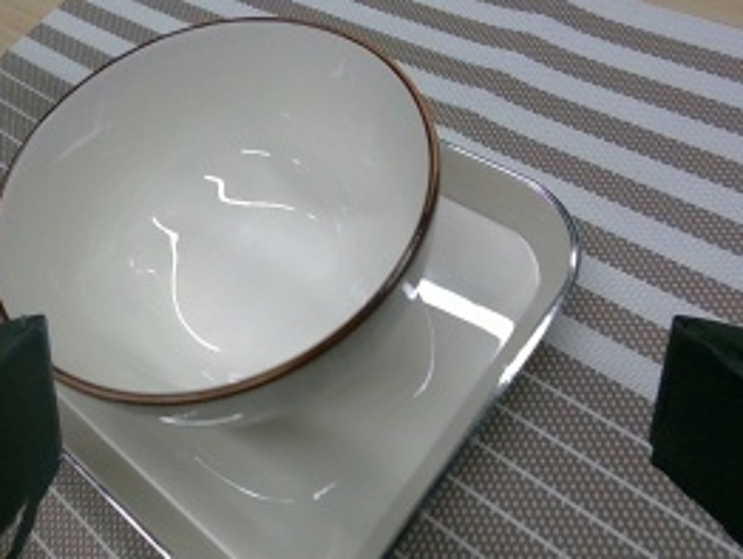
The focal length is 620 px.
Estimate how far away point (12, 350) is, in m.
0.07
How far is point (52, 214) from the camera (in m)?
0.18
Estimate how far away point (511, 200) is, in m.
0.20
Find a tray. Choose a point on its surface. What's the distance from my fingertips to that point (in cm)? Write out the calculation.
Where the fingertips would meet: pixel (348, 327), depth ~ 11.2 cm
Tray: pixel (273, 503), depth ~ 17.9 cm
Forward = object depth - fingertip depth = 17.9 - 11.2 = 6.7 cm
Right of the fingertips ~ -1.6 cm
Down from the fingertips ~ 5.5 cm
Distance = sqrt(forward**2 + right**2 + down**2) = sqrt(6.7**2 + (-1.6)**2 + 5.5**2) = 8.8 cm
